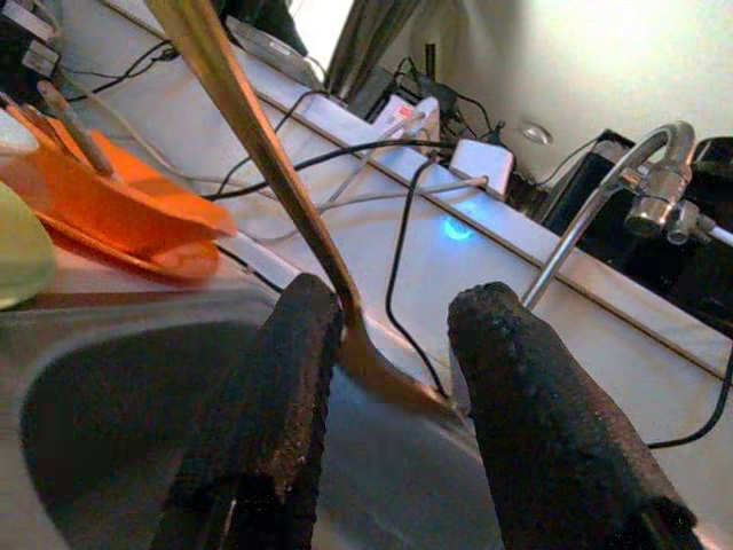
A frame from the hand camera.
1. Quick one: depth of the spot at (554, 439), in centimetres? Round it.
about 6 centimetres
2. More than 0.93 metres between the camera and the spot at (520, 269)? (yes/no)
no
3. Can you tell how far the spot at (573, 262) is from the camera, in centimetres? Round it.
about 50 centimetres
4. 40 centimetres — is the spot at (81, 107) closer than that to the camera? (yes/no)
no
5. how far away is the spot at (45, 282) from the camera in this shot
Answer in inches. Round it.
about 9 inches
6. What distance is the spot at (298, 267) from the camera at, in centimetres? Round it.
about 57 centimetres
